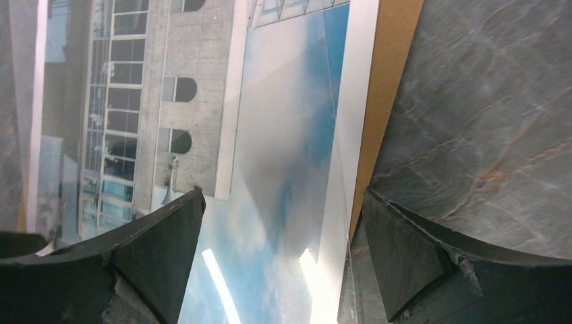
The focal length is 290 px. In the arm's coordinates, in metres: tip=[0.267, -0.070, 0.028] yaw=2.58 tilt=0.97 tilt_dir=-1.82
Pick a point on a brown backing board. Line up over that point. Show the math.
Brown backing board: at (398, 13)
Where the gripper would land: (294, 192)
Gap right in the picture ≈ 0.055 m
Gap up in the picture ≈ 0.090 m
Picture right, in the arm's axes = (cos(yaw), sin(yaw)) = (cos(2.58), sin(2.58)) = (-0.846, 0.533)
Picture up, in the arm's axes = (-sin(yaw), cos(yaw)) = (-0.533, -0.846)
Move = gap right × picture right + gap up × picture up = 0.055 × (-0.846, 0.533) + 0.090 × (-0.533, -0.846) = (-0.095, -0.047) m
New position = tip + move = (0.267, -0.070) + (-0.095, -0.047) = (0.172, -0.117) m
Length of the move = √((-0.095)² + (-0.047)²) = 0.106 m
Lined up before moving (within 0.02 m)? 0.106 ≥ 0.02, so no
